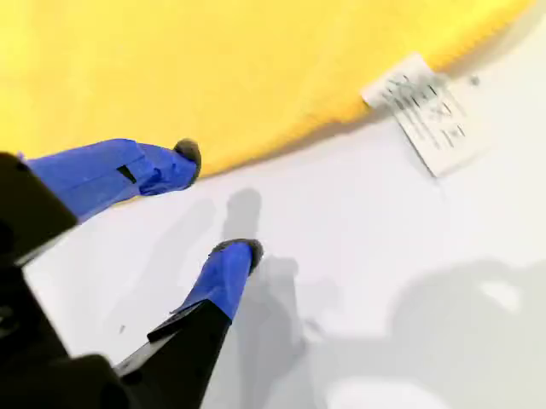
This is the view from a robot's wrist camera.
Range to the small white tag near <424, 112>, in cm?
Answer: Depth: 16.3 centimeters.
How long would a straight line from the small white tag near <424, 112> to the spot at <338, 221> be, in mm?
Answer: Approximately 59 millimeters.
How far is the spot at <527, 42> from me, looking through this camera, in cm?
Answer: Maybe 15.3 centimeters.
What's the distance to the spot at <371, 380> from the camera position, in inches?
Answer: The spot at <371, 380> sits about 6.0 inches away.
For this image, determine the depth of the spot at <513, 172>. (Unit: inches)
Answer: Its depth is about 5.7 inches.
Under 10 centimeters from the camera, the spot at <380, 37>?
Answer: nope
